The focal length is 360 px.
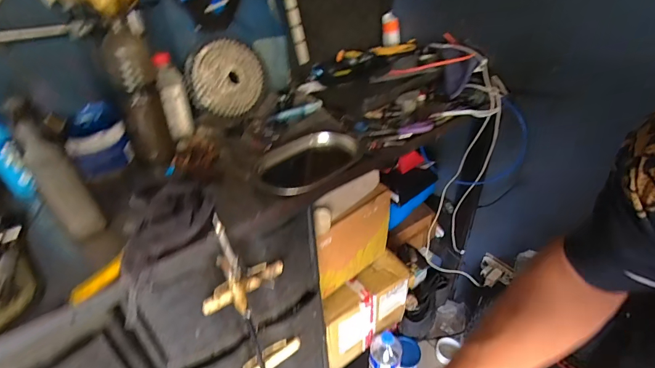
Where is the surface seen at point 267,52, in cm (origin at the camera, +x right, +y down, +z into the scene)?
(-15.0, -33.2, 90.4)

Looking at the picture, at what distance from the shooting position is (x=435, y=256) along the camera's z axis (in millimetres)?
1318

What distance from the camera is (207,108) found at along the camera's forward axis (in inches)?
31.96

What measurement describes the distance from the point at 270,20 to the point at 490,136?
61.0 centimetres

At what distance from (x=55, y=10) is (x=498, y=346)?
0.82 meters

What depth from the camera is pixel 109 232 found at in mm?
563

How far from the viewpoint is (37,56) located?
2.019 feet

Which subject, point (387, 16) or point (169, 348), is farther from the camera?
point (387, 16)

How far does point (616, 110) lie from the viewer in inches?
25.31

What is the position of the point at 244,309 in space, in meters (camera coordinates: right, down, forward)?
(-0.134, 0.202, 0.575)

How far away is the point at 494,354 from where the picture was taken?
355 mm

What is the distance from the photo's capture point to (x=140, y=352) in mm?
550

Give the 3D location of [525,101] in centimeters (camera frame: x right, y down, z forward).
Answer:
(46.8, -19.4, 85.7)

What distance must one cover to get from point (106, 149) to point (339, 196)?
1.510 feet

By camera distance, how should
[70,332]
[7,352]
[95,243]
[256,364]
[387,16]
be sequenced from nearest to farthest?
[7,352] → [70,332] → [95,243] → [256,364] → [387,16]

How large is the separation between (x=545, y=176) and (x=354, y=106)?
45.8 cm

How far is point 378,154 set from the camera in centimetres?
70.4

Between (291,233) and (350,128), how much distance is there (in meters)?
0.29

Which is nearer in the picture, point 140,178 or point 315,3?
point 140,178

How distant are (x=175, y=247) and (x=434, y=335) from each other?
1073mm

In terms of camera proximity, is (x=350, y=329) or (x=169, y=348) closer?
(x=169, y=348)

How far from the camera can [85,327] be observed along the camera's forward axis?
17.95 inches

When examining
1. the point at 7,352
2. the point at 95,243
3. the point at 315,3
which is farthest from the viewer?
the point at 315,3
